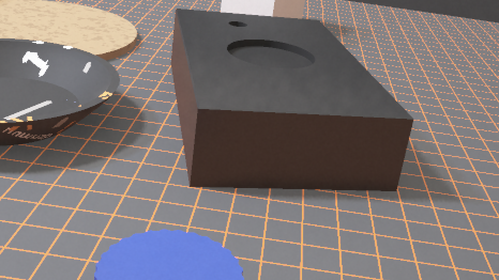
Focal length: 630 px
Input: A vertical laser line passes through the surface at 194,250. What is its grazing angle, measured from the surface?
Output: 90°
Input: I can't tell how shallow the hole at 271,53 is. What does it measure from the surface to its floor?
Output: 3 mm
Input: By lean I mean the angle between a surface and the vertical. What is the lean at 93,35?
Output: 90°
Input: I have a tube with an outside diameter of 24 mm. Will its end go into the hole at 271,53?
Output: yep
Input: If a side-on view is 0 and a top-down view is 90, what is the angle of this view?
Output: 25°
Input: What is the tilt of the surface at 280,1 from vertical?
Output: 1°
